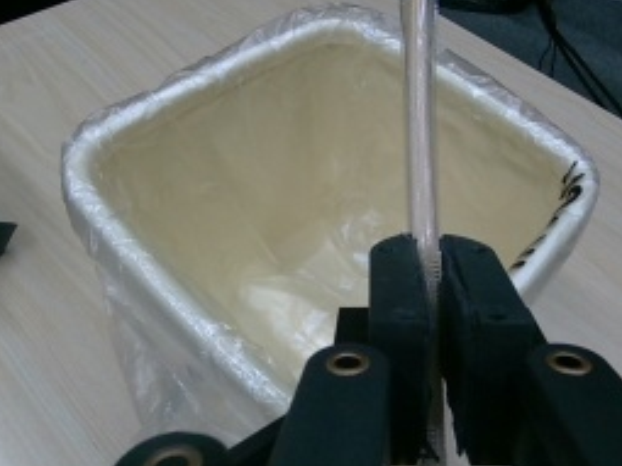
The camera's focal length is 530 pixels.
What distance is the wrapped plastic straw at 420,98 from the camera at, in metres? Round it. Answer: It's about 0.12 m away.
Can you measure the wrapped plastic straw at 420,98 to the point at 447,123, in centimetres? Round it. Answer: I'd say 14 cm.
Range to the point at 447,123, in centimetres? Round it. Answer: That's 25 cm.
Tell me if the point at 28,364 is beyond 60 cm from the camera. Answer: No
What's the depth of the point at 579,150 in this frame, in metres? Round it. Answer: Looks like 0.20 m.
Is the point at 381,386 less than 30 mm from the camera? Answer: No
